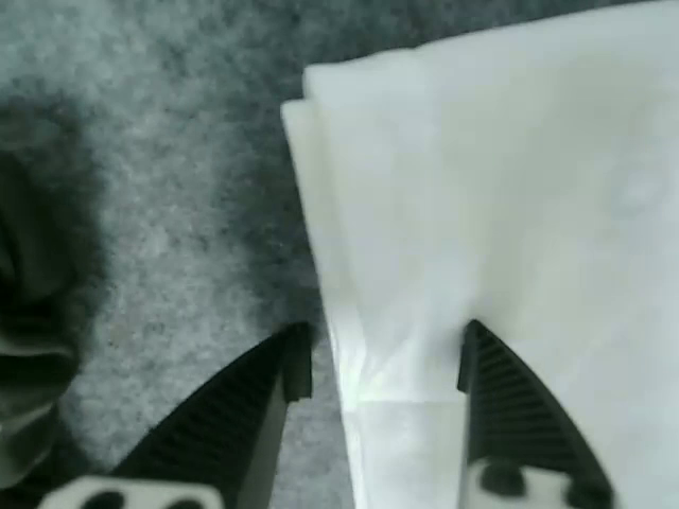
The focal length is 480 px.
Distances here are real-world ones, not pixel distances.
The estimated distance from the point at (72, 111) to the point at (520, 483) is 10.3 cm.
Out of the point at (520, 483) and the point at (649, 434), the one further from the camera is the point at (649, 434).
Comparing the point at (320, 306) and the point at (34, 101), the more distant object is the point at (320, 306).
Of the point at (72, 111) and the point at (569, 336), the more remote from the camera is the point at (569, 336).
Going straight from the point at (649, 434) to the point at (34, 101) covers 17.3 cm.
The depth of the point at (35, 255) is 8.6 cm.
